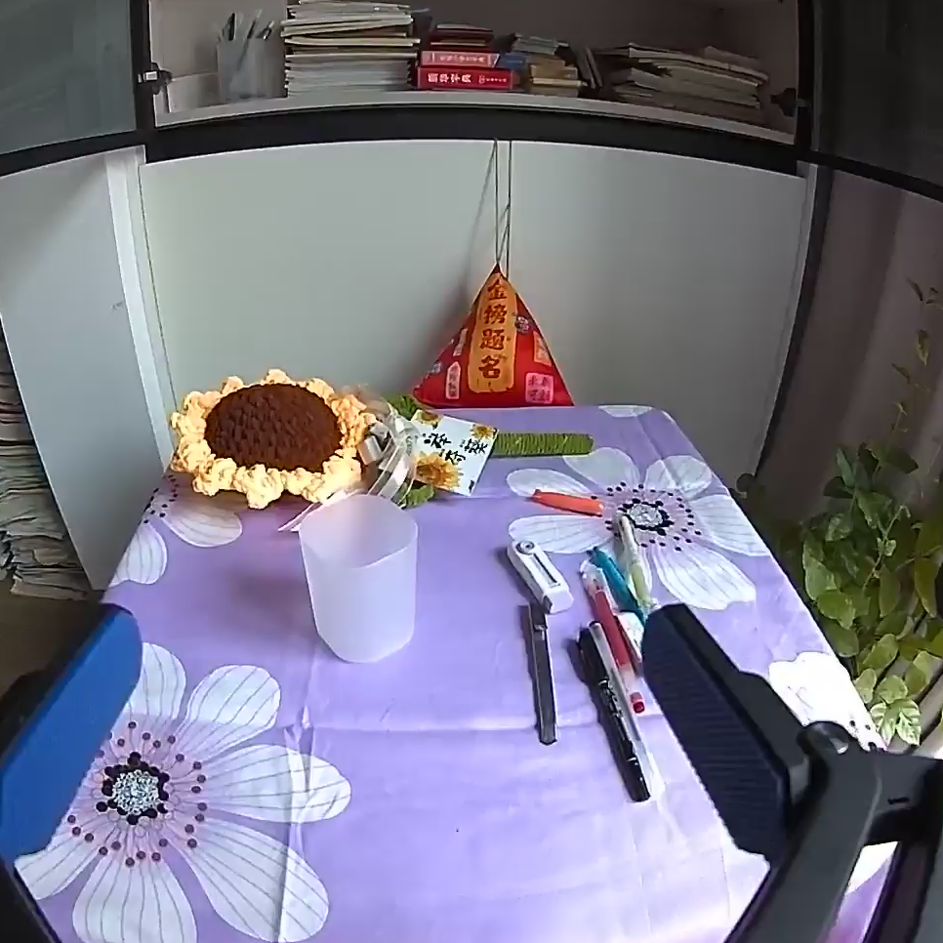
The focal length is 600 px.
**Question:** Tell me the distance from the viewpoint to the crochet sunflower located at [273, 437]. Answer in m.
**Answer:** About 0.537m.

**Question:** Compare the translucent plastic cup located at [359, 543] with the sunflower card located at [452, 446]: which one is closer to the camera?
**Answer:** The translucent plastic cup.

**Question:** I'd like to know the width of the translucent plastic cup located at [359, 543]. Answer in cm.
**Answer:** About 6.9cm.

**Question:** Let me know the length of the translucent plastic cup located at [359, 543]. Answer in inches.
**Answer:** About 4.5in.

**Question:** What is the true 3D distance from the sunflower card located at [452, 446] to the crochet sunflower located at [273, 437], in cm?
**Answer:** About 17.4cm.

